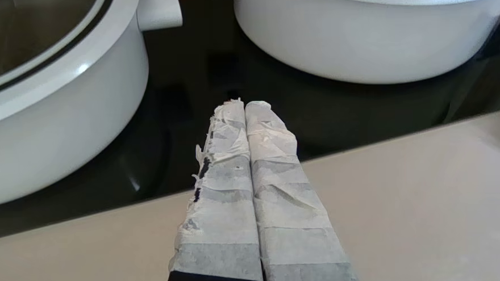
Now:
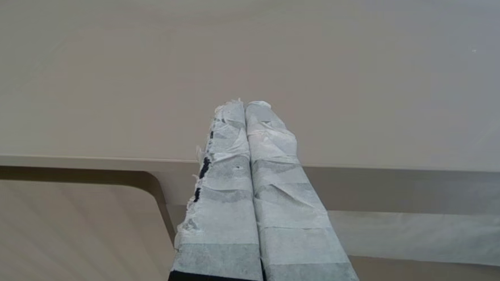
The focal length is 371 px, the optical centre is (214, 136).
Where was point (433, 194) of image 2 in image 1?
out of view
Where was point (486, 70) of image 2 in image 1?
out of view
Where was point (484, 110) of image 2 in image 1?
out of view
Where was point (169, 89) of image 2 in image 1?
out of view
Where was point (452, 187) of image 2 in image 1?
out of view
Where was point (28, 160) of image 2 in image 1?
out of view
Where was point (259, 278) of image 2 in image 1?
on the gripper
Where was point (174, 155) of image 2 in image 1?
out of view
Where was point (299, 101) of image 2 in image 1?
out of view
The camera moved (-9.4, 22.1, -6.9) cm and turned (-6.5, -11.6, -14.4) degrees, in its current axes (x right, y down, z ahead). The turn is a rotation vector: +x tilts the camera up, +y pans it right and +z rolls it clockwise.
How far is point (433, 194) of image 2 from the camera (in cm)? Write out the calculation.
Same point in image 1: out of view, so can't triangulate
Depth by eye ≈ 26.2 cm
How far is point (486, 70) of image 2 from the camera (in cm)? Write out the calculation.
Same point in image 1: out of view, so can't triangulate
Depth by eye ≈ 29.2 cm
